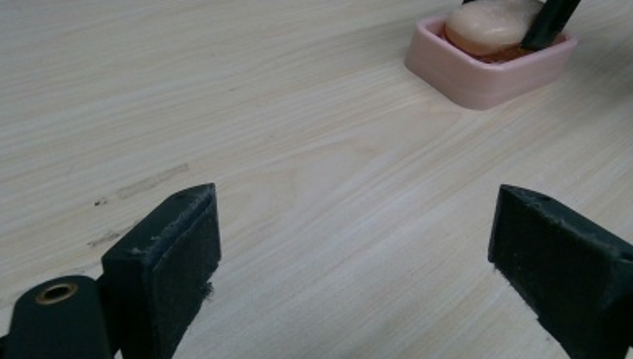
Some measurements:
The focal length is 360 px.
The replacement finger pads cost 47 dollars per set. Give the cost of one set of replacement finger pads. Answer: 47 dollars
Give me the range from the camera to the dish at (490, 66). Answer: 9.6 in
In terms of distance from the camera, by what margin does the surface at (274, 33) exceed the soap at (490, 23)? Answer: 2.4 in
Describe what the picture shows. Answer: Two dark gripper fingers are spread apart above a light wood-grain surface, with a small container and its contents near the top right corner.
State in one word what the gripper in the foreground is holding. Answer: Nothing
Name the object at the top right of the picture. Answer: It is a pink dish with a pale bar of soap in it.
